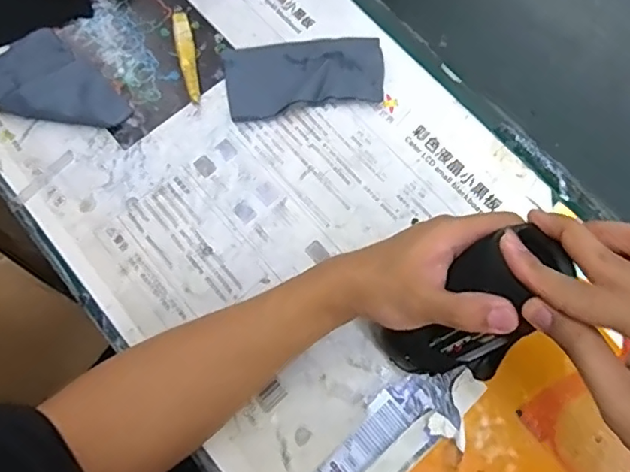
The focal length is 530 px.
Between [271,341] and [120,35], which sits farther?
[120,35]

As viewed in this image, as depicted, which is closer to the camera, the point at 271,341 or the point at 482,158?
the point at 271,341

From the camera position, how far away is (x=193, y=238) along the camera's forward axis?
1.608ft

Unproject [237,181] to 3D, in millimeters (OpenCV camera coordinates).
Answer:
(-71, -53, 499)

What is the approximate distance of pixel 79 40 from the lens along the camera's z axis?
53.9 centimetres

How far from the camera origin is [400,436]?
44.3 centimetres

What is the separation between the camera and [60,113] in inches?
20.19

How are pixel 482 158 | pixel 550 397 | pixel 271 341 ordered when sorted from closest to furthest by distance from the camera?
pixel 271 341, pixel 550 397, pixel 482 158

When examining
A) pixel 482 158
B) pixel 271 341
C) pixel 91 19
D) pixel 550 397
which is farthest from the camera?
pixel 91 19

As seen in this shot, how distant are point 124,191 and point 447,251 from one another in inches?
12.07

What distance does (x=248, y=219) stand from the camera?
492 millimetres

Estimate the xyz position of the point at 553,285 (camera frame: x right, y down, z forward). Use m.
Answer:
(0.134, 0.027, 0.294)

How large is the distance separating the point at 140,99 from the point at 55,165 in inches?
3.84

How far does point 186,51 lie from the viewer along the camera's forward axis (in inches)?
20.65

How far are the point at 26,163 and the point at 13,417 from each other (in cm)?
23.1

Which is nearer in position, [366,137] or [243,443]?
[243,443]

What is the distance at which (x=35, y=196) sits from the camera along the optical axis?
50.5 cm

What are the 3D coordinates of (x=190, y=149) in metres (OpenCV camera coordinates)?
(-0.116, -0.084, 0.507)

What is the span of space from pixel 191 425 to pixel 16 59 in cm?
38.5

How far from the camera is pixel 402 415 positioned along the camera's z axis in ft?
1.48

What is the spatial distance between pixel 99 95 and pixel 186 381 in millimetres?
290

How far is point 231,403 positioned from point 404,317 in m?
0.15

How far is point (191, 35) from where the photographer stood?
53.2 centimetres
